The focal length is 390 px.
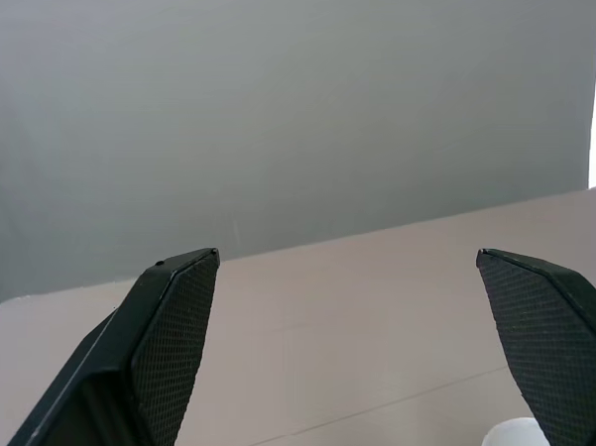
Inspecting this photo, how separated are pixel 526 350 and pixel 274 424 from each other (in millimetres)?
291

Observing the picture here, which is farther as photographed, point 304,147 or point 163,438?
point 304,147

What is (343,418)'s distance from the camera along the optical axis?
32.0 cm

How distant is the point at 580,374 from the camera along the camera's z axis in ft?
0.21

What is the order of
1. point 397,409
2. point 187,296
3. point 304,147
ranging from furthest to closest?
point 304,147 → point 397,409 → point 187,296

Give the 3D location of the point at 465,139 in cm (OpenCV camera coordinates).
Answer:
(36.2, -18.1, 84.0)

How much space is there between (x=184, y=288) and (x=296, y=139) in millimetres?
734

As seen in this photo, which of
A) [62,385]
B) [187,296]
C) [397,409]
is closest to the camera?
[62,385]

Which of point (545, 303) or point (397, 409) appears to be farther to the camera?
point (397, 409)

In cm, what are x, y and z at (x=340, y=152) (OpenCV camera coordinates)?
(8.7, -14.5, 80.7)

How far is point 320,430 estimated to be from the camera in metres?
0.31

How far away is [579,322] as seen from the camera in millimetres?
64

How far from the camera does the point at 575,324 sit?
0.07 m

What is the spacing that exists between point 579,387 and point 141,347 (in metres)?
0.07

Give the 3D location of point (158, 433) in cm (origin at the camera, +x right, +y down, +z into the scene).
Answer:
(-2.4, 3.6, 6.6)

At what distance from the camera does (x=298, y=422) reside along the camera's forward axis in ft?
1.06

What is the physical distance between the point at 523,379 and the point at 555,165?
998 mm

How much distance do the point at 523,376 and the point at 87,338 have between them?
84mm

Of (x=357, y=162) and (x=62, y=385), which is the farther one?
(x=357, y=162)

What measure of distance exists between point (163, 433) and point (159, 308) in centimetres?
2.2

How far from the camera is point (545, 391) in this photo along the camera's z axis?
0.239 ft

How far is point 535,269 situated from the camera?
0.256 ft

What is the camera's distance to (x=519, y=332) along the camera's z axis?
0.271 ft
